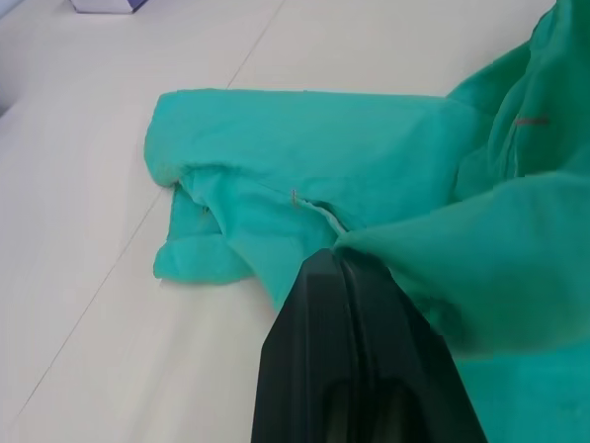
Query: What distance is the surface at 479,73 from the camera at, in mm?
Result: Its depth is about 216 mm.
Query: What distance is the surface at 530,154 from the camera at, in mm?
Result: Its depth is about 161 mm.
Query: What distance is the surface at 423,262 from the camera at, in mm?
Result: Its depth is about 78 mm.
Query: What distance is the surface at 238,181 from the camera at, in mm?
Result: Its depth is about 211 mm.
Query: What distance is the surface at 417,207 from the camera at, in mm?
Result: Its depth is about 173 mm.
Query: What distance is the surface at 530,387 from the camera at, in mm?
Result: Its depth is about 117 mm.
